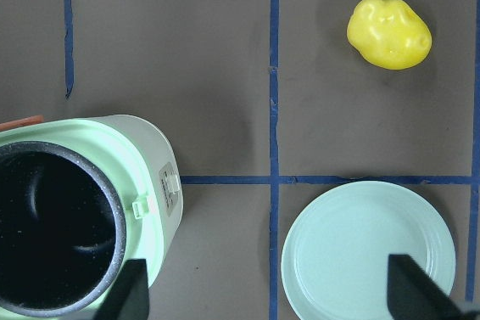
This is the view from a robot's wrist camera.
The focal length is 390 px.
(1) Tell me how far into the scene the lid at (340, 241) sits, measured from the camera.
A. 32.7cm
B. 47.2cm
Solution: B
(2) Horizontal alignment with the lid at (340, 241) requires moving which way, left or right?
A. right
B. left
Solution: A
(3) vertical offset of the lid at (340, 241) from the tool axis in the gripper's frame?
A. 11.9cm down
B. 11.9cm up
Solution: A
